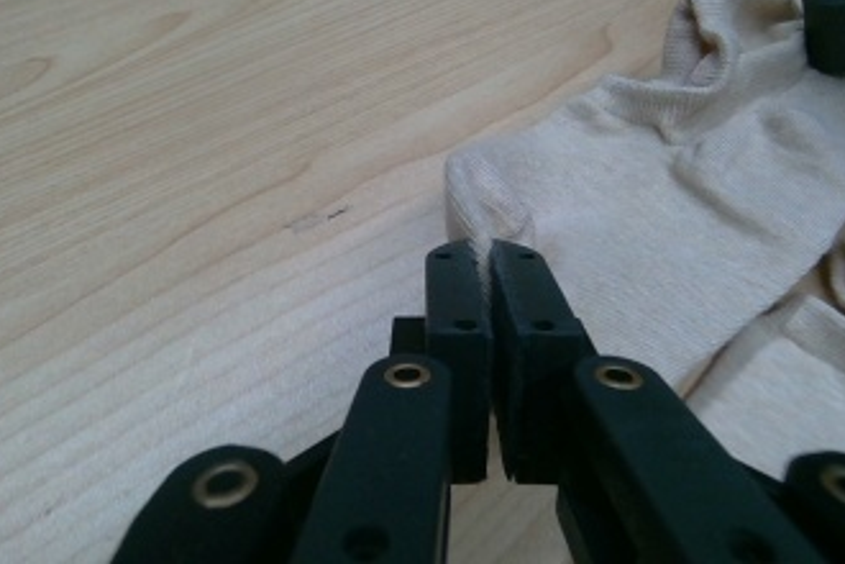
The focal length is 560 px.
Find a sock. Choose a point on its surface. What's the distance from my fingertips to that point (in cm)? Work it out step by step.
Where the fingertips would meet: pixel (472, 293), depth ≈ 11.4 cm
Sock: pixel (679, 188), depth ≈ 15.5 cm
Forward = object depth - fingertip depth = 15.5 - 11.4 = 4.1 cm
Right of the fingertips ≈ 6.2 cm
Down from the fingertips ≈ -2.7 cm
Distance = √(forward² + right² + down²) = √(4.1² + 6.2² + (-2.7)²) = 7.9 cm
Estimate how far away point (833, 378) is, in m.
0.136
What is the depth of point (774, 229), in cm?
13.6
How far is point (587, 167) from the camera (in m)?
0.161
